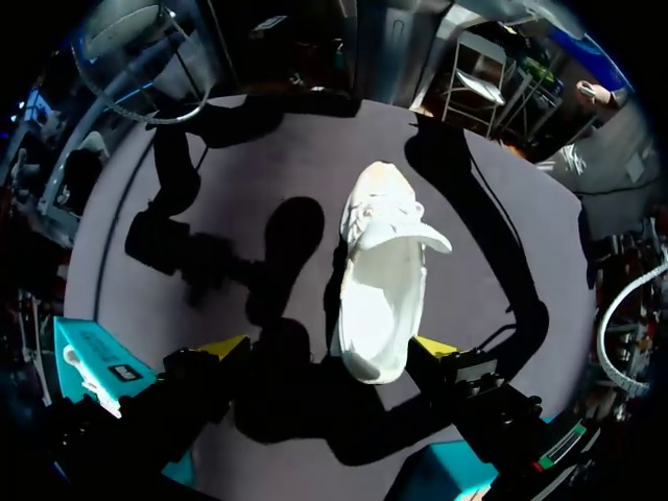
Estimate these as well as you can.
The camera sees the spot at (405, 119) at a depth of 38.2 centimetres.
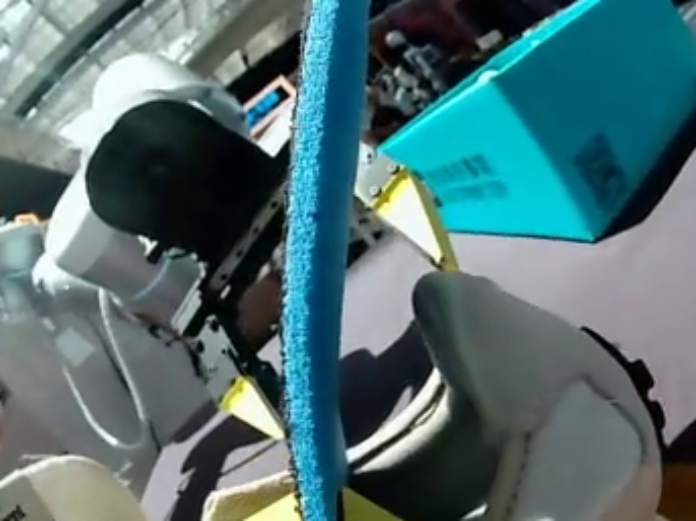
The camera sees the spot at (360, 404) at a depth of 35.2 centimetres.
